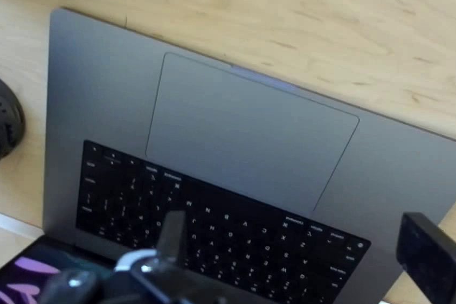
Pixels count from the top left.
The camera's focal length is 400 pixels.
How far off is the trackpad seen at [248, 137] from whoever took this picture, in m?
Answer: 0.332 m
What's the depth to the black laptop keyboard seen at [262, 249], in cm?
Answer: 38.9 cm
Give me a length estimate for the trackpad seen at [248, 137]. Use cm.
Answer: 15.9 cm
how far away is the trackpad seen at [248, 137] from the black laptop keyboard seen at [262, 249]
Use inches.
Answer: 4.7 in
